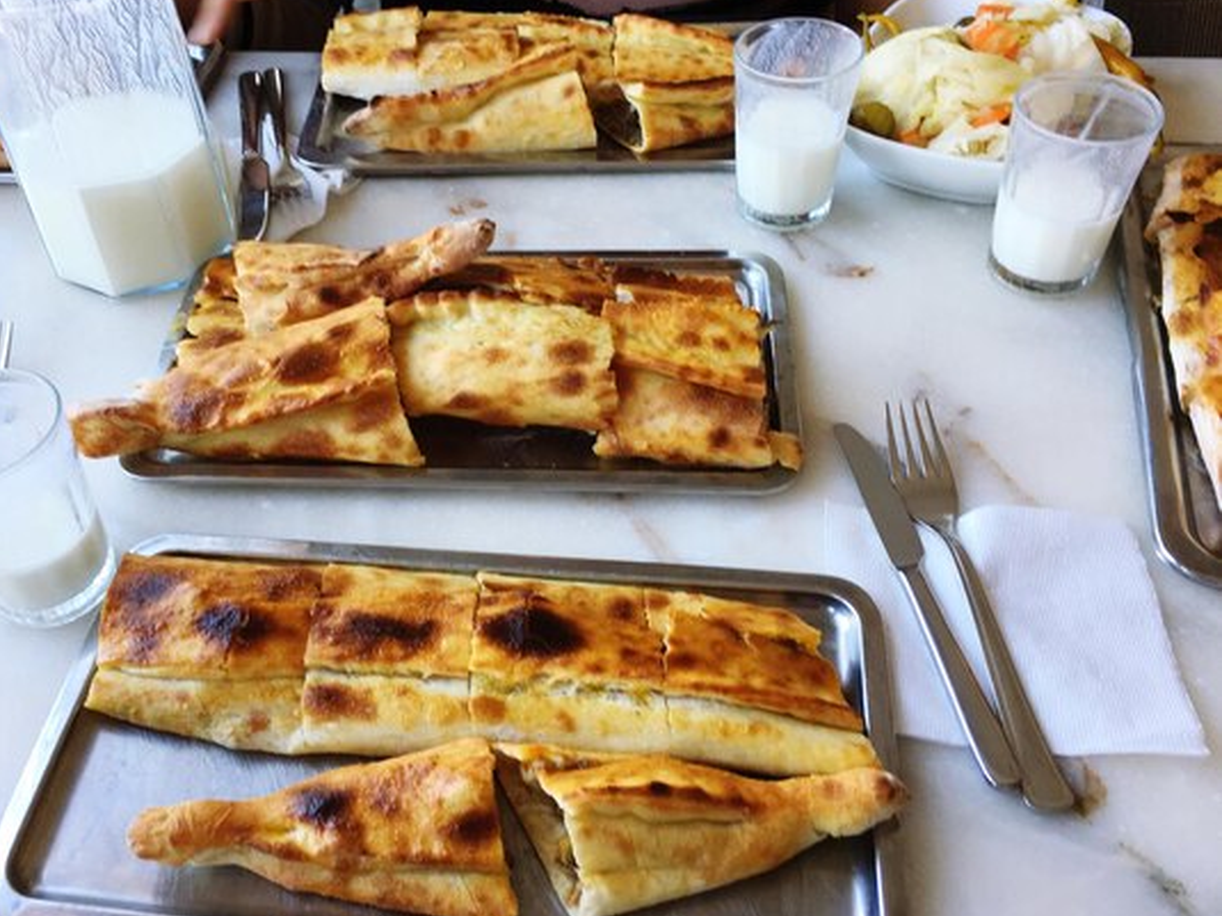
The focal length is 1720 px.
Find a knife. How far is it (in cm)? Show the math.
Position in the image: (930, 608)
Endpoints: (848, 426), (1003, 786)
Size in the image = √((1003 − 848)² + (786 − 426)²) = 392 px
Actual size ≈ 16.1 cm
Depth = focal length × actual size / size in the image = 1720 × 16.1 / 392 = 70.6 cm
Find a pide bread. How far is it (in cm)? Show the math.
Position in the image: (464, 663)
Endpoints: (101, 636), (848, 704)
Size in the image = √((848 − 101)² + (704 − 636)²) = 750 px
Actual size ≈ 29.3 cm
Depth = focal length × actual size / size in the image = 1720 × 29.3 / 750 = 67.2 cm
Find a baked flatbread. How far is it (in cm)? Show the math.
Position in the image: (672, 823)
Endpoints: (526, 828), (905, 800)
Size in the image = √((905 − 526)² + (828 − 800)²) = 380 px
Actual size ≈ 13.8 cm
Depth = focal length × actual size / size in the image = 1720 × 13.8 / 380 = 62.5 cm
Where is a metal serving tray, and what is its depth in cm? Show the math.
Position in the image: (537, 446)
Endpoints: (131, 473), (793, 378)
Size in the image = √((793 − 131)² + (473 − 378)²) = 669 px
Actual size ≈ 30.7 cm
Depth = focal length × actual size / size in the image = 1720 × 30.7 / 669 = 78.9 cm
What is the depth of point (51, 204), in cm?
86.7
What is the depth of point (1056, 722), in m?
0.674
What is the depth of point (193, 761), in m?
0.678
